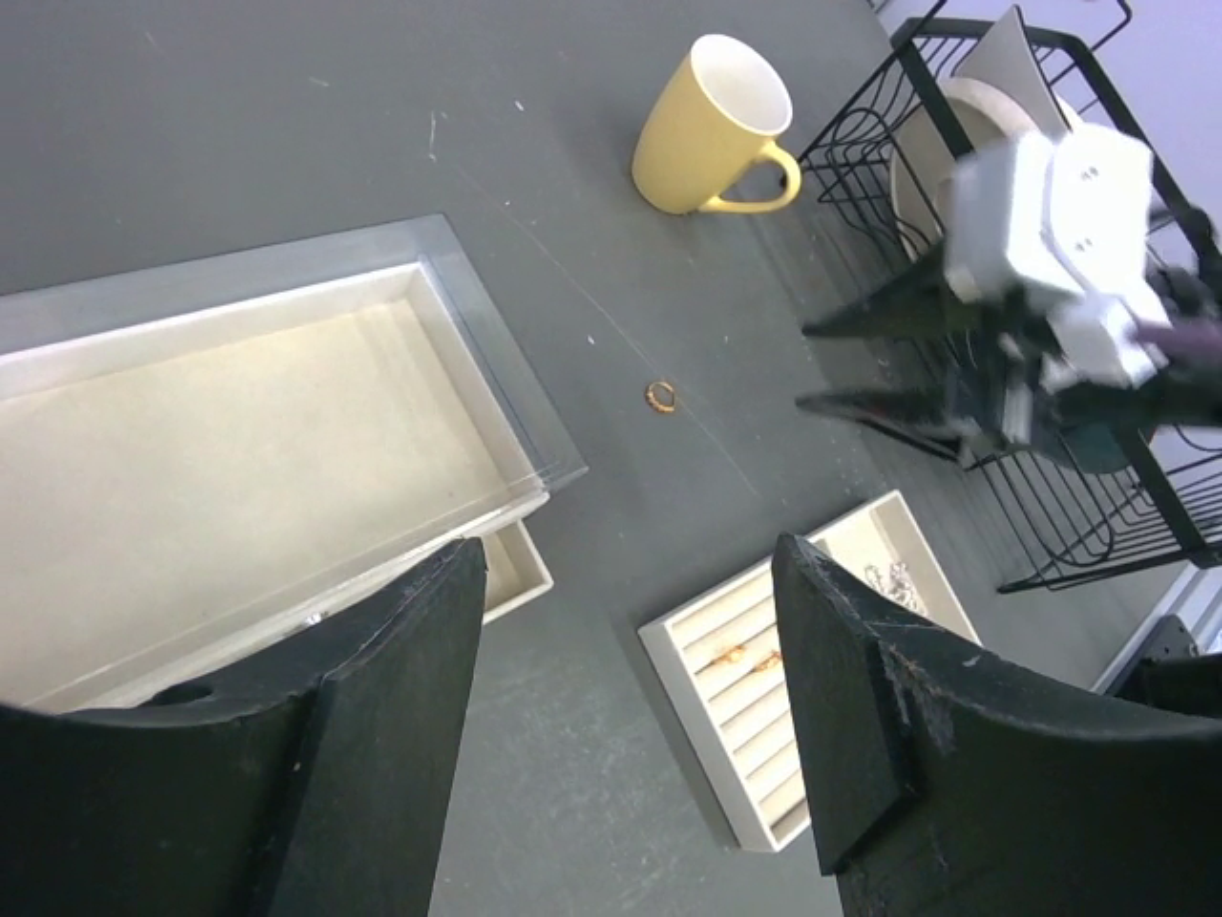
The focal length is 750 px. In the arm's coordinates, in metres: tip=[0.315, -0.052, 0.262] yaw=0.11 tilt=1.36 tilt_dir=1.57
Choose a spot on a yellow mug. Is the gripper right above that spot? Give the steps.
Yellow mug: pixel (722, 119)
Spot straight below the gripper: (396, 710)
Error right in the image: about 0.135 m
Error up in the image: about 0.352 m
Image right, in the arm's axes = (cos(yaw), sin(yaw)) = (cos(0.11), sin(0.11)) = (0.994, 0.110)
Image up, in the arm's axes = (-sin(yaw), cos(yaw)) = (-0.110, 0.994)
Move = error right * image right + error up * image up = 0.135 * (0.994, 0.110) + 0.352 * (-0.110, 0.994) = (0.095, 0.365) m
Target = tip + move = (0.315, -0.052) + (0.095, 0.365) = (0.410, 0.313) m
Distance to move = sqrt(0.095^2 + 0.365^2) = 0.377 m
Lined up (within 0.02 m)? 0.377 >= 0.02, so no
